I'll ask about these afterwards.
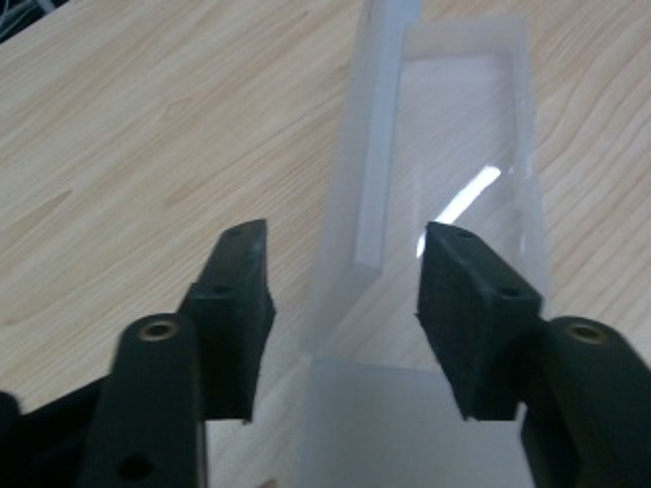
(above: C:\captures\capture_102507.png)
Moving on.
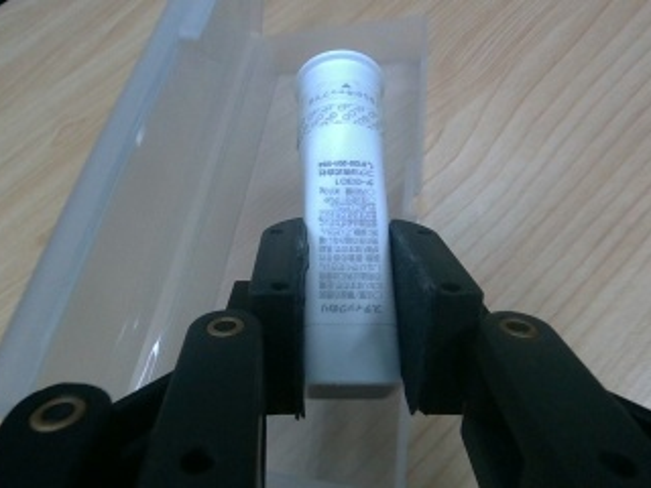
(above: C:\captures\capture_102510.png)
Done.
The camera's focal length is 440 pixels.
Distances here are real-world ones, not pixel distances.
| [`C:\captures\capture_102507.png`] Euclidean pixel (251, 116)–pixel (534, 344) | 0.20 meters |
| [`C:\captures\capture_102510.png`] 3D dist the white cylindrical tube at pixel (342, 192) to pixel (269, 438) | 0.08 meters |
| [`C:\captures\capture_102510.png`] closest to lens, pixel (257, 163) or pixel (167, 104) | pixel (167, 104) |
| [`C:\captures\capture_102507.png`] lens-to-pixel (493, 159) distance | 0.19 meters |
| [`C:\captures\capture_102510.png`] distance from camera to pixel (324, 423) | 0.13 meters |
